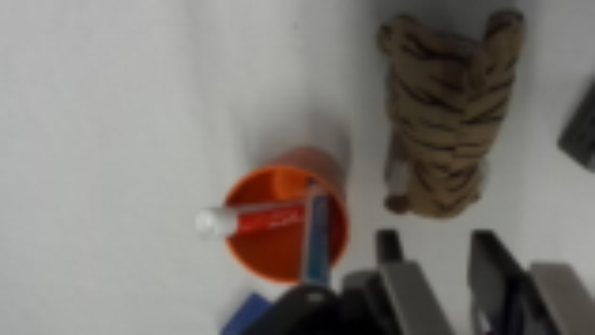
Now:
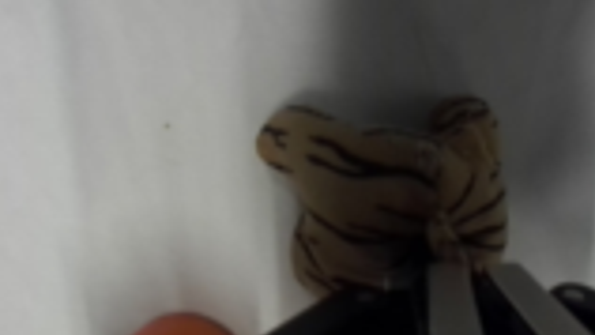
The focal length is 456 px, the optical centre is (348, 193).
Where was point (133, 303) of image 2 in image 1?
[273, 134]
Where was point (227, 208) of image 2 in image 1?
[332, 71]
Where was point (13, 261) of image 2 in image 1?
[200, 108]
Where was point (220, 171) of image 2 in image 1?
[329, 47]
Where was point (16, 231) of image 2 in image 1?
[203, 88]
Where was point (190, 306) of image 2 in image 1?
[307, 135]
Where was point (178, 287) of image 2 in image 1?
[301, 123]
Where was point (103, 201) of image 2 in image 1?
[257, 68]
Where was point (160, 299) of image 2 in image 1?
[289, 131]
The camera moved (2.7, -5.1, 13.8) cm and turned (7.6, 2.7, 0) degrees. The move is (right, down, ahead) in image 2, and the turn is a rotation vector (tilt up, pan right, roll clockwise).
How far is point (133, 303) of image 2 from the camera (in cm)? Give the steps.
In image 1: (273, 134)
Lens distortion: small
With the camera's turn undone = (273, 134) rotated by (-7.6, -2.7, 0) degrees = (251, 195)
Shift in x = 251 - 133 = 118 px
Pixels from centre = 251 - 348 = -97 px
Depth = (focal length * move right - pixels from centre * move ahead) / shift = (456 * 2.7 - (-97) * 13.8) / 118 = (1231.2 - (-1338.6)) / 118 = 2569.8 / 118 = 21.8 cm
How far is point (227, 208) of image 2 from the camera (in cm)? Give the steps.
In image 1: (332, 71)
Lens distortion: small
With the camera's turn undone = (332, 71) rotated by (-7.6, -2.7, 0) degrees = (311, 134)
Shift in x = 311 - 227 = 84 px
Pixels from centre = 311 - 348 = -37 px
Depth = (focal length * move right - pixels from centre * move ahead) / shift = (456 * 2.7 - (-37) * 13.8) / 84 = (1231.2 - (-510.6)) / 84 = 1741.8 / 84 = 20.7 cm
